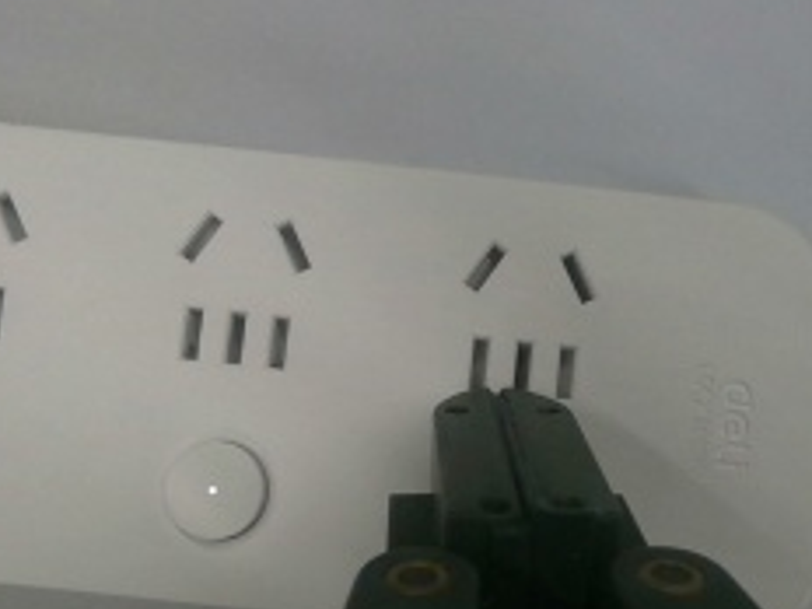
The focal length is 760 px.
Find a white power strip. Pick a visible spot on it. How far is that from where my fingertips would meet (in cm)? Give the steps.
Where the fingertips would meet: at (472, 449), depth ≈ 11.2 cm
White power strip: at (148, 330), depth ≈ 11.1 cm
Forward = object depth − fingertip depth = 11.1 − 11.2 = -0.1 cm
Right of the fingertips ≈ -4.7 cm
Down from the fingertips ≈ -1.7 cm
Distance = √(forward² + right² + down²) = √((-0.1)² + (-4.7)² + (-1.7)²) = 5.0 cm
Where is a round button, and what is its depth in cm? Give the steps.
Location: (218, 481)
Edge pixels: (166, 491), (267, 491)
Span in pixels = 267 − 166 = 101 px
Physical span ≈ 1.5 cm
Distance from the camera = focal length × physical span / span in pixels = 760 × 1.5 / 101 = 11.3 cm
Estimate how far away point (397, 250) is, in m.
0.112
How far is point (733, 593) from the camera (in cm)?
6.4
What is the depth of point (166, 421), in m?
0.110
